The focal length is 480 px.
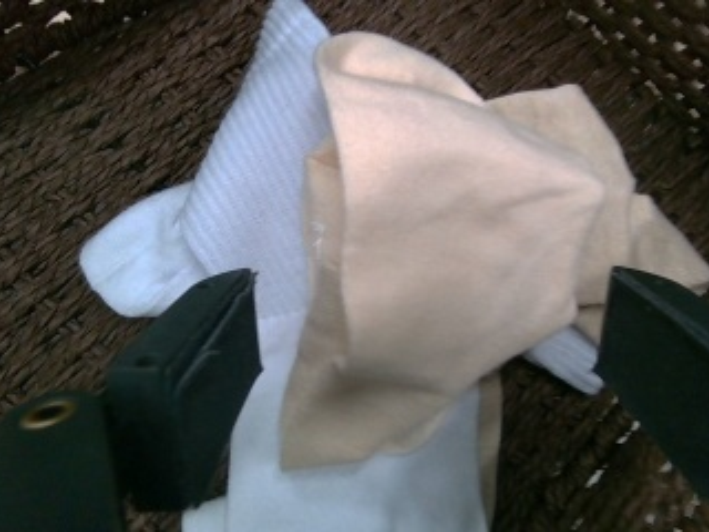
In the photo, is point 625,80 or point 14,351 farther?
point 625,80

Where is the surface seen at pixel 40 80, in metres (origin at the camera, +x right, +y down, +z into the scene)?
(-0.113, -0.067, 0.179)

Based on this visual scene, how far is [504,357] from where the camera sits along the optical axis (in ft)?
0.455

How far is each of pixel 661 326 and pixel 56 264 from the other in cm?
17.5

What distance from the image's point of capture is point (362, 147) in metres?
0.110

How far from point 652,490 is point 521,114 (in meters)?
0.131

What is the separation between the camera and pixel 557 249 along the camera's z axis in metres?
0.133

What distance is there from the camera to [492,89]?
0.671 feet

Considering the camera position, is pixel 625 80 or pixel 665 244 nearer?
pixel 665 244

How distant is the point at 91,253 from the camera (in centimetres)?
15.7

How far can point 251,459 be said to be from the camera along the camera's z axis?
5.65 inches

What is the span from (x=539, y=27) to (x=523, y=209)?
0.136m

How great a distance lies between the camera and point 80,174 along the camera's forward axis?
0.174m

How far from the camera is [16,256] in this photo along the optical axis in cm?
16.4

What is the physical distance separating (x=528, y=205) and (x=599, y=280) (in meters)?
0.059

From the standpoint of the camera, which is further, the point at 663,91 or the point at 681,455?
the point at 663,91

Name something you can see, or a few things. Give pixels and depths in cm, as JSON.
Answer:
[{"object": "tan cloth", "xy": [446, 247], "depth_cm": 12.2}, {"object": "white sock", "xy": [224, 211], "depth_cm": 14.8}]

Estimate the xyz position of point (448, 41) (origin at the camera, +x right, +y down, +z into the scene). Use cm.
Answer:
(4.1, -9.8, 20.7)
